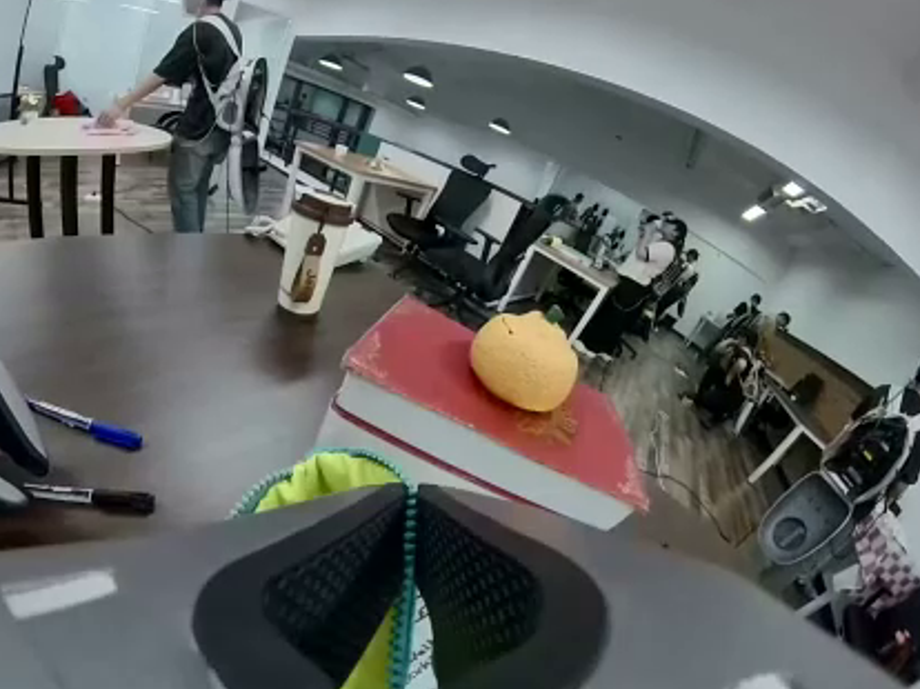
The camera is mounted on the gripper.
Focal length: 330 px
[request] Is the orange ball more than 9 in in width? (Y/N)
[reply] N
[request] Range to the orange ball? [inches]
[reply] 10.5 in
